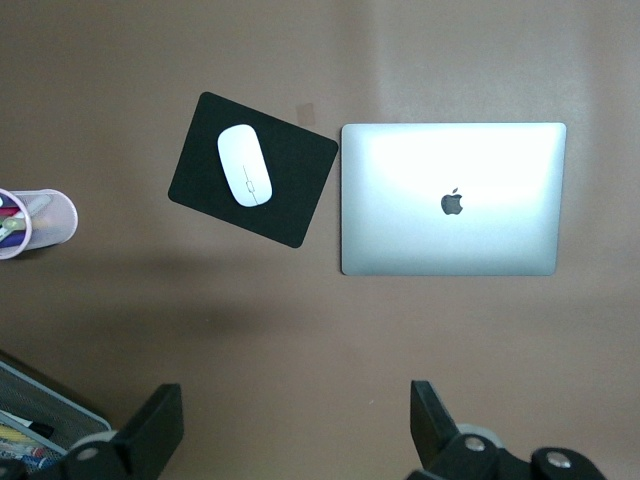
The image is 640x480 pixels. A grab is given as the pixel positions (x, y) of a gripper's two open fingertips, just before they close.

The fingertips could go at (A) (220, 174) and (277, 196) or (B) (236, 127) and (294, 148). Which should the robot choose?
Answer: A

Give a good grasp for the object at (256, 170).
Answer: [[221, 174], [272, 158]]

